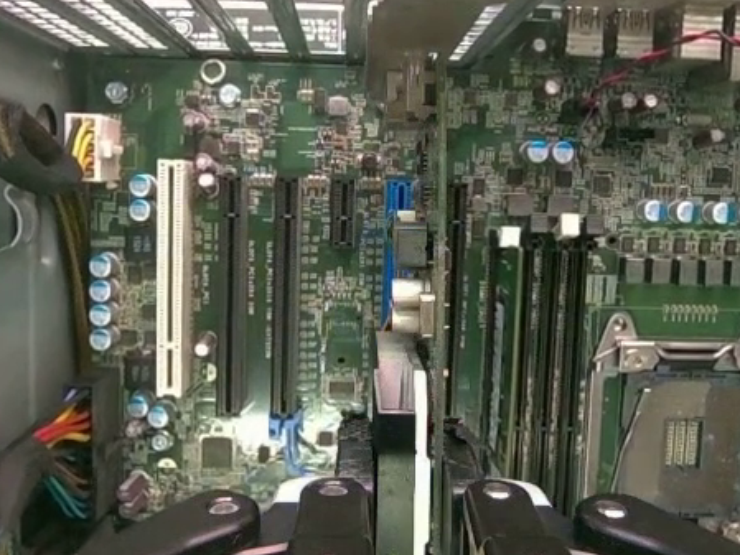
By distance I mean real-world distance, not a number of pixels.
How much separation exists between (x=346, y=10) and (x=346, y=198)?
0.251 ft

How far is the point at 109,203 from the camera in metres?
0.240

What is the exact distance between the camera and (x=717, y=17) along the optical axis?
210 millimetres

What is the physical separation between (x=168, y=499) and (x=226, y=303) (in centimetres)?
8.1

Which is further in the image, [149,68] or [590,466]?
[590,466]

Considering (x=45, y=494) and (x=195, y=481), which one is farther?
(x=195, y=481)

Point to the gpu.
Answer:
(402, 463)

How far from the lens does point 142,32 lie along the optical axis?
200 millimetres

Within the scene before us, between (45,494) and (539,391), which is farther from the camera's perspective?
(539,391)

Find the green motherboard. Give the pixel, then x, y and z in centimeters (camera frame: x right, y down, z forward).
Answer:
(671, 183), at (11.6, -3.6, 24.5)

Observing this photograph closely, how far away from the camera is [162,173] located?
22.8 cm

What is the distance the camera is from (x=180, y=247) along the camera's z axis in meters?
0.234

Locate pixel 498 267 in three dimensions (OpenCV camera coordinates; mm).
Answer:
(48, -4, 245)

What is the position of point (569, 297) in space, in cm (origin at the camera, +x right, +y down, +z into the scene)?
(7.6, 0.7, 24.8)

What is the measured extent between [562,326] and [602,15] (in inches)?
4.56

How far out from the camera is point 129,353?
0.246m

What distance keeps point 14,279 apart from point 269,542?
0.501 ft

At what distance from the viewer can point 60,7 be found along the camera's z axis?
169 mm

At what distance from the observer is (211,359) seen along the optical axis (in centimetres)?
24.8

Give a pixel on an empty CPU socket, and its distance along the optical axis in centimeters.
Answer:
[686, 438], 25.8 centimeters
